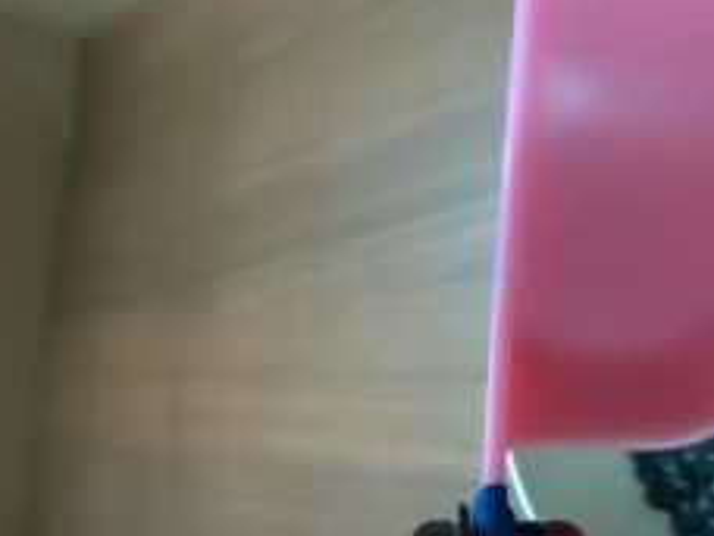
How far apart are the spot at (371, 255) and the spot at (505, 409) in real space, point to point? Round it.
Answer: ~51 centimetres.
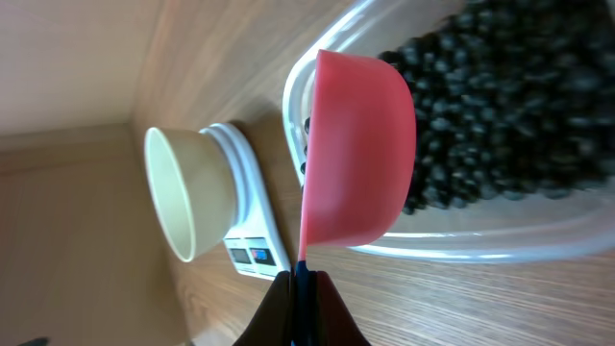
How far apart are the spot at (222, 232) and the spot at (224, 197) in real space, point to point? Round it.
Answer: ~5 centimetres.
